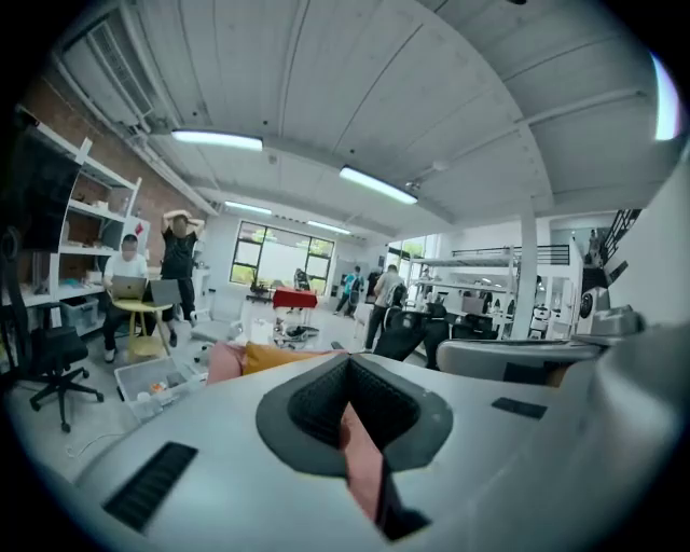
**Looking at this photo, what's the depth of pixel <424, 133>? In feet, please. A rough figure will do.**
That's 4 ft.

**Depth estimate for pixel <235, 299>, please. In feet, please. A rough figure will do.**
About 6 ft.

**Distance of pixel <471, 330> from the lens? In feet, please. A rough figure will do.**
Maybe 5 ft.

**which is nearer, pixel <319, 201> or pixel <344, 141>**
Pixel <344, 141> is the nearer one.

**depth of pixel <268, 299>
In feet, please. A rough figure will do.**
It's roughly 16 ft from the lens.

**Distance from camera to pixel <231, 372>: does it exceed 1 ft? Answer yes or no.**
yes

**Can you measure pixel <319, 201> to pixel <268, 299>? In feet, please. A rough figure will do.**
About 11 ft, straight-line.

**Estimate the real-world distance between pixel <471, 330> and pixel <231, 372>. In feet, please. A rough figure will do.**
Straight line: 6 ft.

